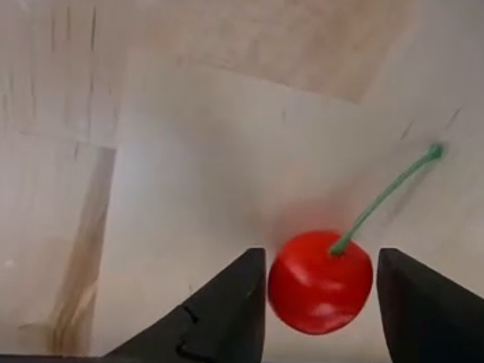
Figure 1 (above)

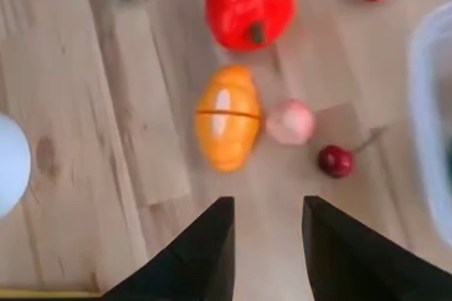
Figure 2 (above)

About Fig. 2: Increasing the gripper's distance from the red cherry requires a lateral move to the left.
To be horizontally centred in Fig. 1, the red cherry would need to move left.
